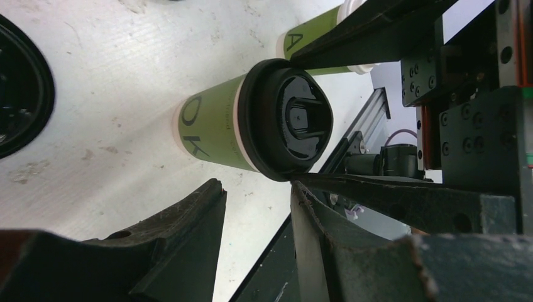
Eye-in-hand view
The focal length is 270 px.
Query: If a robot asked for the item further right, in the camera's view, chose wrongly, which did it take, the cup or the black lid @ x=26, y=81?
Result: the black lid
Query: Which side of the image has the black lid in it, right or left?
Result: left
